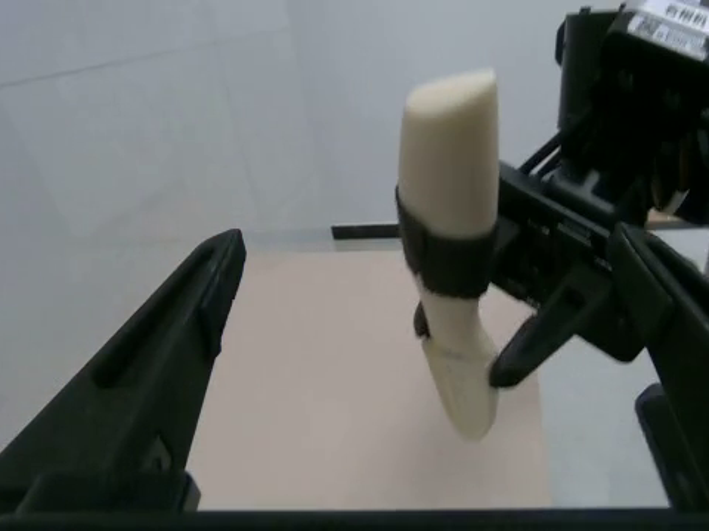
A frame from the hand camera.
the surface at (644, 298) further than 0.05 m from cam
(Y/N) Y
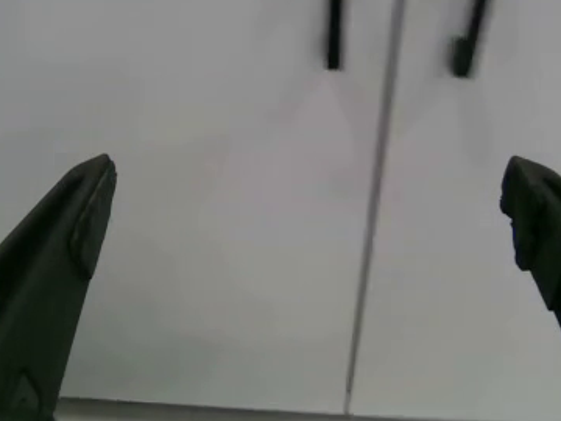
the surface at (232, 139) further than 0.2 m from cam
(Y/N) Y
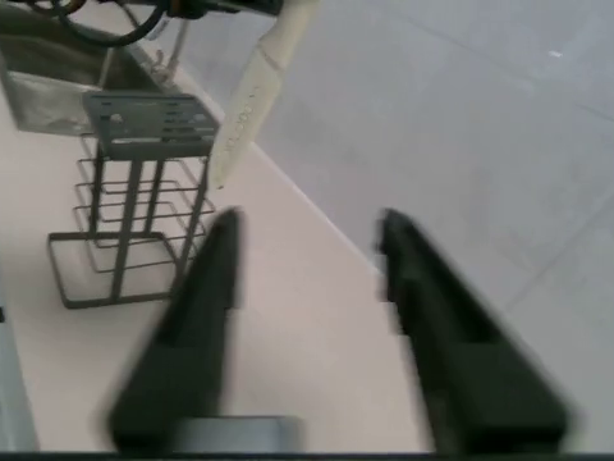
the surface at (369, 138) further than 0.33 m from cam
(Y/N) Y
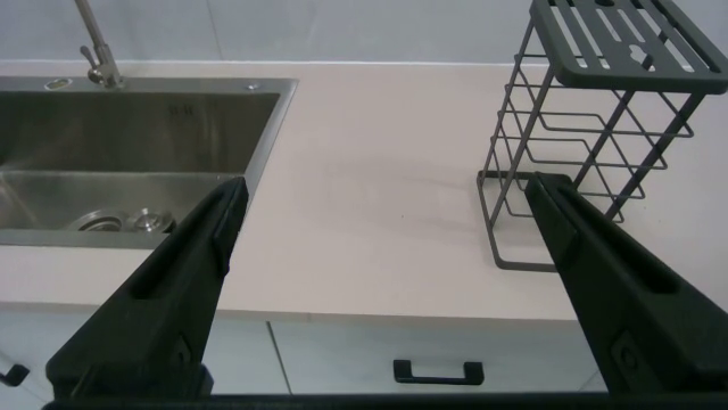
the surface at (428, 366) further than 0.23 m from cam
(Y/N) Y
